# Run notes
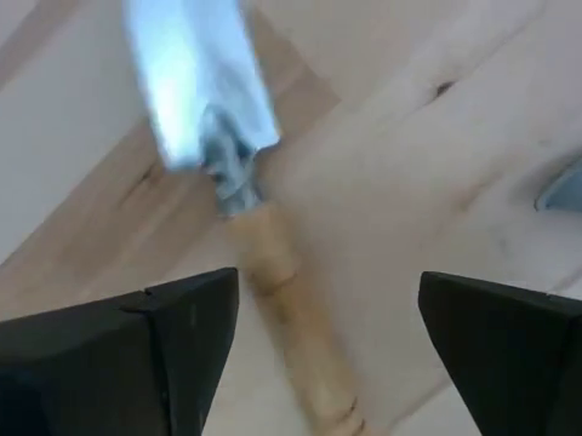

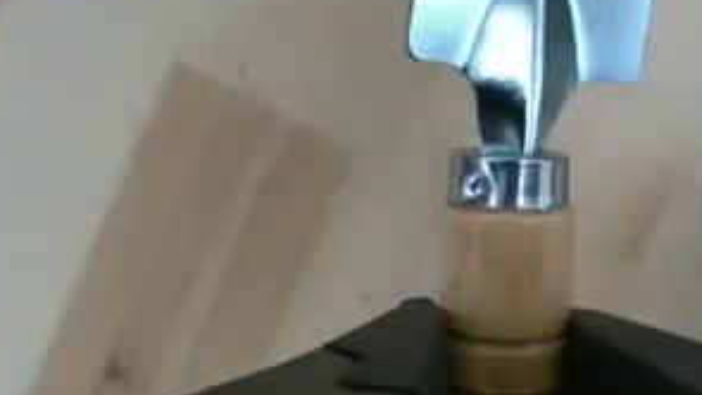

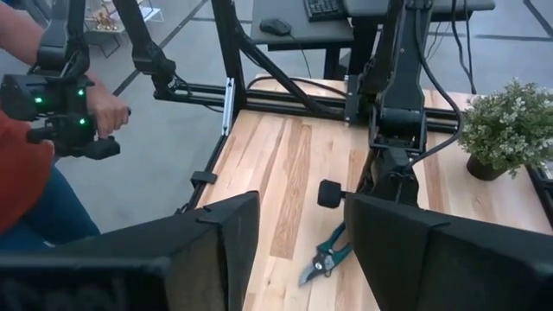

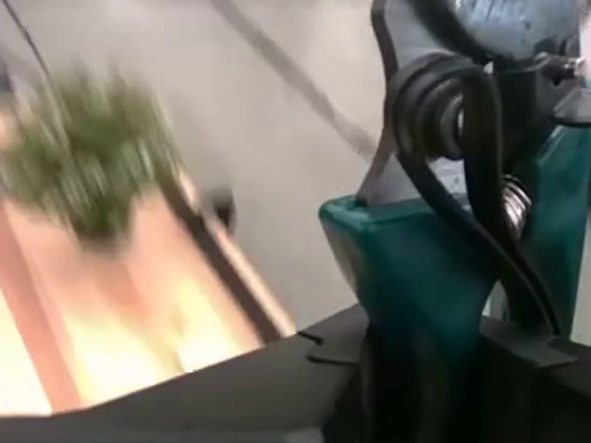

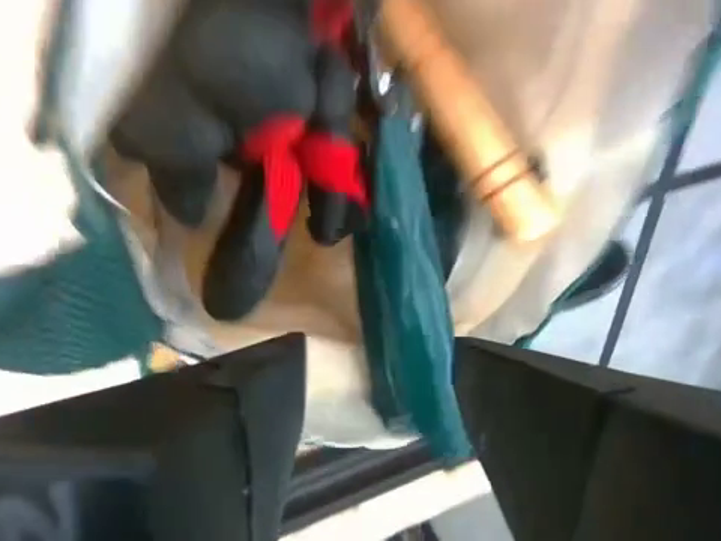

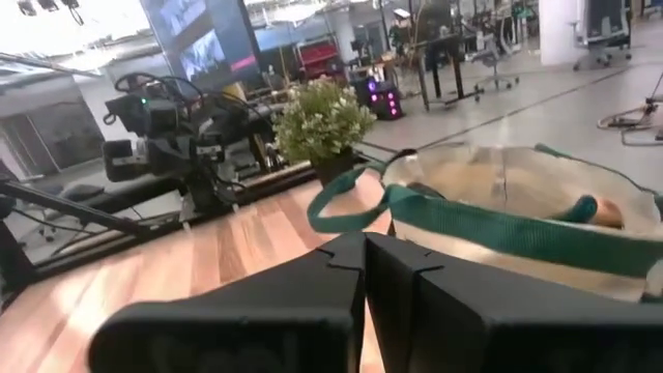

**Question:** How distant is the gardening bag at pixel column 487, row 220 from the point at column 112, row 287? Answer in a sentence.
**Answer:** The Euclidean distance from the point at column 112, row 287 to the gardening bag at pixel column 487, row 220 measures 61.0 centimetres.

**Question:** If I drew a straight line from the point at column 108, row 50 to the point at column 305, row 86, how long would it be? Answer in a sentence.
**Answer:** Measured point to point, the point at column 108, row 50 and the point at column 305, row 86 are 545.4 centimetres apart.

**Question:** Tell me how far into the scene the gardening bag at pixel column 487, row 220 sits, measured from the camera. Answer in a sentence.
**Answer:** From the viewpoint of this photo, the gardening bag at pixel column 487, row 220 is 16.4 centimetres away.

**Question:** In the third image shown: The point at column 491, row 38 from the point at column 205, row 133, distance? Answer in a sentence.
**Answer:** The distance of the point at column 491, row 38 from the point at column 205, row 133 is about 286.3 centimetres.

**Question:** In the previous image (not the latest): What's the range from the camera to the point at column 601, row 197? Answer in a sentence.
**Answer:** The distance between the lens and the point at column 601, row 197 is 13.6 centimetres.

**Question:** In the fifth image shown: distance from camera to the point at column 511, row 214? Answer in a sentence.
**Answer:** The point at column 511, row 214 is at a depth of 14.6 centimetres.

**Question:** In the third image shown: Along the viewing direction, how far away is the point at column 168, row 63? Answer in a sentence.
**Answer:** The range from the camera to the point at column 168, row 63 is 81.9 centimetres.

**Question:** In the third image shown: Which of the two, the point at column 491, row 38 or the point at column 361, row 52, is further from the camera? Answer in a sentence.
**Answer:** Seen from the camera, of the point at column 491, row 38 and the point at column 361, row 52 the further one is the point at column 491, row 38.

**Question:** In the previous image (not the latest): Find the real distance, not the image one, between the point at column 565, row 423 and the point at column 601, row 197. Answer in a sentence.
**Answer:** The 3D distance between the point at column 565, row 423 and the point at column 601, row 197 comes to 8.6 centimetres.

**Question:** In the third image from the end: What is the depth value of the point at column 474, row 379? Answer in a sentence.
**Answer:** The picture puts the point at column 474, row 379 at a depth of 8.3 centimetres.

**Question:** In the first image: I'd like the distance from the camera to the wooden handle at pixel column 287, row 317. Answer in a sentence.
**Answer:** The distance between the lens and the wooden handle at pixel column 287, row 317 is 11.7 centimetres.

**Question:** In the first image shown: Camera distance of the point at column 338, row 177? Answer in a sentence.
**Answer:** The z-distance from the camera to the point at column 338, row 177 is 11.8 centimetres.

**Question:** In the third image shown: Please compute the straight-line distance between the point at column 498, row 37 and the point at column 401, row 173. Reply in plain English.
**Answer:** Straight-line distance, the point at column 498, row 37 to the point at column 401, row 173: 329.9 centimetres.

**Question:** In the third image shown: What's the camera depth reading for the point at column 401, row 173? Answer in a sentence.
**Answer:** Looking through the camera, the point at column 401, row 173 is about 38.2 centimetres away.

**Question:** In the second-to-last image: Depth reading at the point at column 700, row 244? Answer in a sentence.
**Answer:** Judging by eye, the point at column 700, row 244 is 193.8 centimetres from the camera.

